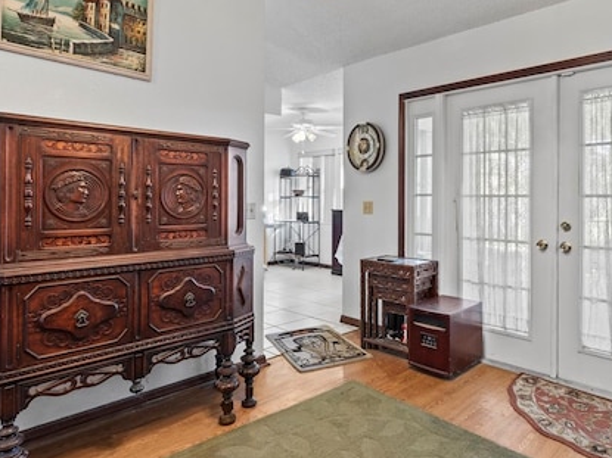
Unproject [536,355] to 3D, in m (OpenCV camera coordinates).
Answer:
(1.67, 0.92, 2.96)

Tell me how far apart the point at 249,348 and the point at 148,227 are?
951mm

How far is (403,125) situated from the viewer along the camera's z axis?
378 centimetres

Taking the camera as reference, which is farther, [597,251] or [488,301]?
[488,301]

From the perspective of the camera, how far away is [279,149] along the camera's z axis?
8.65m

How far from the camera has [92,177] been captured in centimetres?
204

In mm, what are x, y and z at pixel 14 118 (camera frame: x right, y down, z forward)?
(-1152, -447, 1805)

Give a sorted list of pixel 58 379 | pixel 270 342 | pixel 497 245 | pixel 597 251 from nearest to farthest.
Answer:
pixel 58 379 < pixel 597 251 < pixel 497 245 < pixel 270 342

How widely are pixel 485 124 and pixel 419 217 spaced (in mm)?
995

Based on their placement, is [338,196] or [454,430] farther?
[338,196]

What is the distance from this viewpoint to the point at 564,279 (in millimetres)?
2800

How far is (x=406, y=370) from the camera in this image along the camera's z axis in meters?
3.14

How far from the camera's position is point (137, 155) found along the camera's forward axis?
2161 millimetres

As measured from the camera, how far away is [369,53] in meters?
3.93

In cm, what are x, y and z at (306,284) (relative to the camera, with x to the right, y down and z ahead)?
(3, 84, 650)

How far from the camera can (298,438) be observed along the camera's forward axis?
2.28 metres

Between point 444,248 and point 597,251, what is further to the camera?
point 444,248

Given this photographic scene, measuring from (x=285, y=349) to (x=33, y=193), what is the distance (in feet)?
7.42

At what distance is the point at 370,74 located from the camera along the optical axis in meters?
4.07

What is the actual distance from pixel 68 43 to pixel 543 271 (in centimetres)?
328

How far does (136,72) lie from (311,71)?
7.86ft

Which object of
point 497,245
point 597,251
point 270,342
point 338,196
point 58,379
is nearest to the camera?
point 58,379

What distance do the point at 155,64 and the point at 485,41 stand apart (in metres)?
2.41
